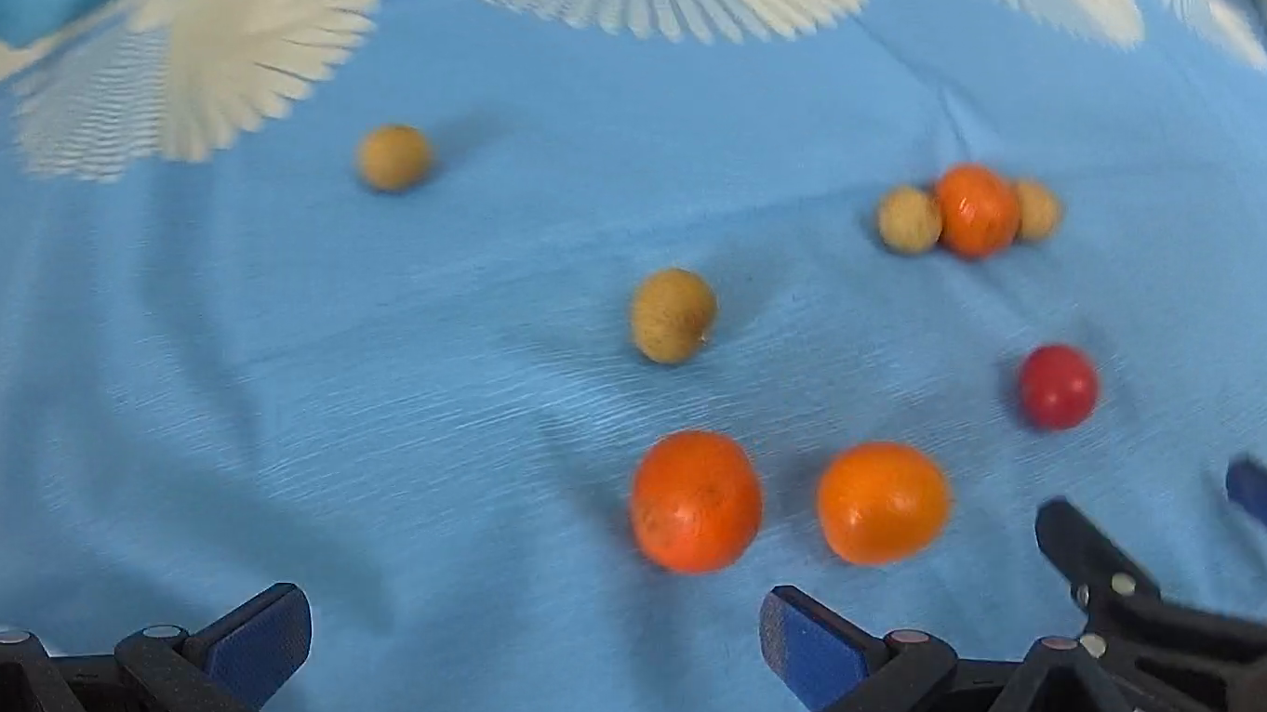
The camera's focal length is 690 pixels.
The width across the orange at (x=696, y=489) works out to 3.3 cm.
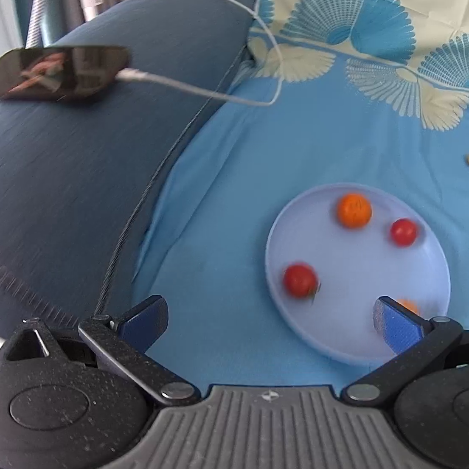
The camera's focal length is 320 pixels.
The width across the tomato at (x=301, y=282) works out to 3.1 cm.
